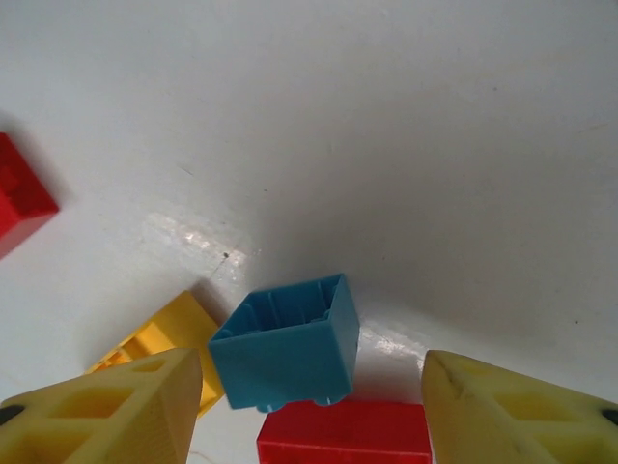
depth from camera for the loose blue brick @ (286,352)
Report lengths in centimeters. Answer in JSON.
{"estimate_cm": 8.8}

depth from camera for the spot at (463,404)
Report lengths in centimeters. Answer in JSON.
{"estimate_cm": 7.2}

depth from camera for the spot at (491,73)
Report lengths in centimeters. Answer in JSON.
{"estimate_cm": 9.4}

